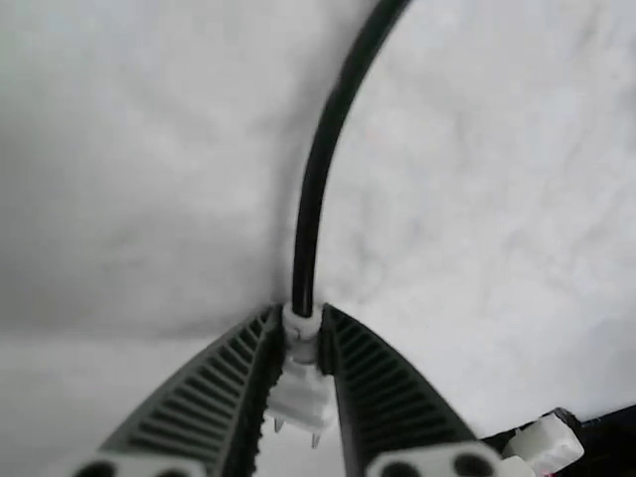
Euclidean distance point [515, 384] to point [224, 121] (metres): 0.188
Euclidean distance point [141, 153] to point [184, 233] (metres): 0.020
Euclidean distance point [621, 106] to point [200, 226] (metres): 0.094
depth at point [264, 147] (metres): 0.081
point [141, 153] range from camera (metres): 0.076
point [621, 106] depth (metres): 0.098
